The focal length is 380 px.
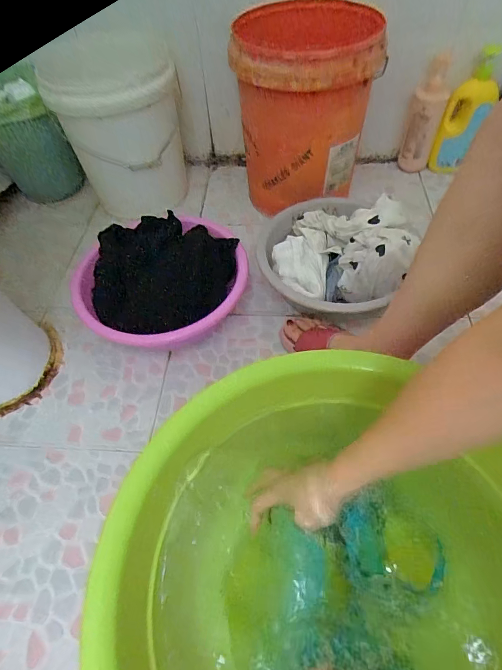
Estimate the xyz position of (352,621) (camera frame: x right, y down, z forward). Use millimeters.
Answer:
(102, 286, 375)

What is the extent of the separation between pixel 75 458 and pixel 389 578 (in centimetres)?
49.6

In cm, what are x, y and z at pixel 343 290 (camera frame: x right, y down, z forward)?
(17.7, -8.5, 72.1)

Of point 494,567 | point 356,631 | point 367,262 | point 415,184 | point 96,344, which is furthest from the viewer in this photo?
point 415,184

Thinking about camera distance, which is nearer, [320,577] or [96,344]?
[320,577]

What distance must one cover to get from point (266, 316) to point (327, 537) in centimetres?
45.8

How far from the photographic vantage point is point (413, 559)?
415 millimetres

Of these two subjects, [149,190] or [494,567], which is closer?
[494,567]

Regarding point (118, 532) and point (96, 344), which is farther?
point (96, 344)

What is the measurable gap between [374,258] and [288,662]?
21.74 inches

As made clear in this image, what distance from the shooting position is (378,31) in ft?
2.25

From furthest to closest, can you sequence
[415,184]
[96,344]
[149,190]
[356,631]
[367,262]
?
[415,184] > [149,190] > [96,344] > [367,262] > [356,631]

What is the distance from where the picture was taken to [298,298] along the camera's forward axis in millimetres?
667

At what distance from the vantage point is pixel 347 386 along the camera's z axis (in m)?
0.50

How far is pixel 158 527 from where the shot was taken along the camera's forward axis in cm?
43.0

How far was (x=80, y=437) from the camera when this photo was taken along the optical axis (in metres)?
0.65

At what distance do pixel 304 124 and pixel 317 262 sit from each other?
308 millimetres

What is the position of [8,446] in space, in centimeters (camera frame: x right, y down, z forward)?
(-40.9, 18.9, 63.8)

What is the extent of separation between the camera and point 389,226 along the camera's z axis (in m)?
0.69

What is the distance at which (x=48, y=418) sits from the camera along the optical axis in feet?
2.19

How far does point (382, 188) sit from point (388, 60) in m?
0.31

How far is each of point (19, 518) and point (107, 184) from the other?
2.259ft

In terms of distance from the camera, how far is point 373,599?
0.39 meters
